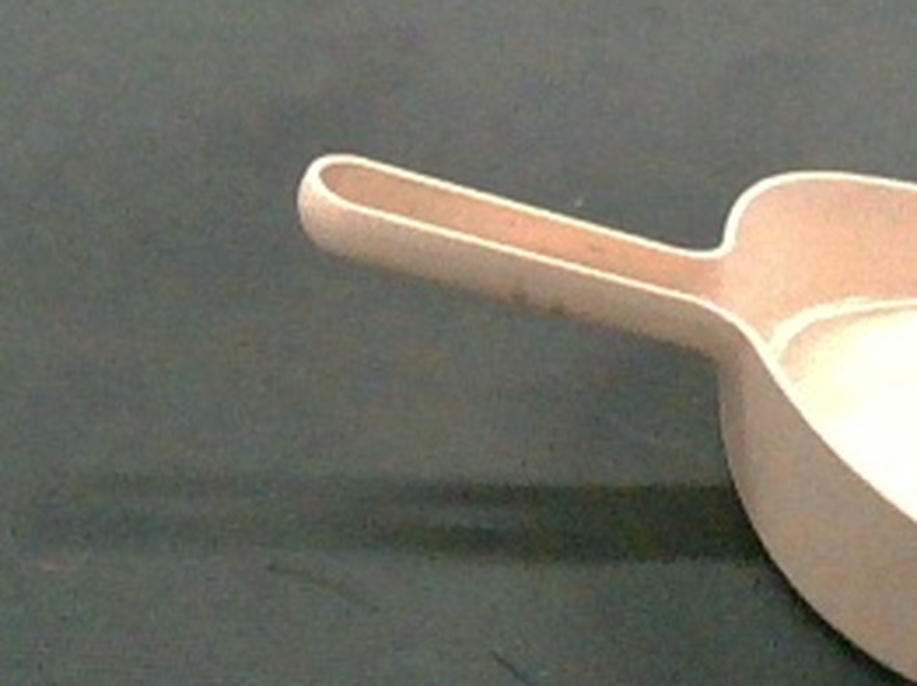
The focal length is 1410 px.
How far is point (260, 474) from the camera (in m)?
0.435
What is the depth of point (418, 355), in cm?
49.4
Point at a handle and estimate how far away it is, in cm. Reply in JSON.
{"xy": [397, 218], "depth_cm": 37.5}
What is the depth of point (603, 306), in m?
0.388
